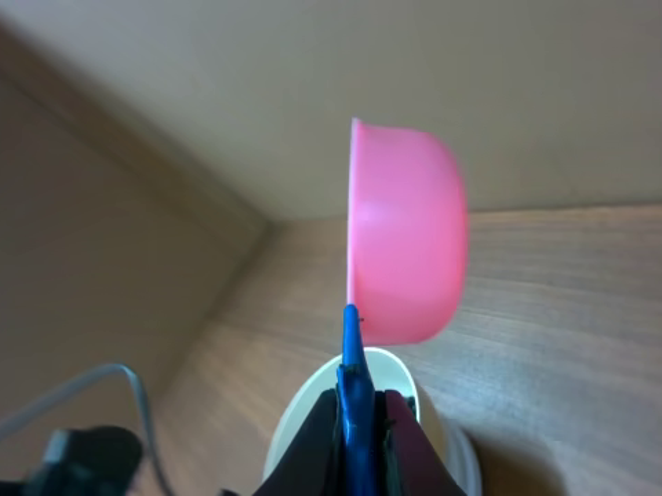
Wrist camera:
range to the surface at (200, 77)	0.672 m.
farther from lens, the surface at (200, 104) or the surface at (112, 233)	The surface at (112, 233).
far object the surface at (657, 374) vs the surface at (522, 429)	The surface at (522, 429).
the surface at (109, 170) distance from viewpoint	0.949 m.
the surface at (308, 98) distance from viewpoint	0.567 m.
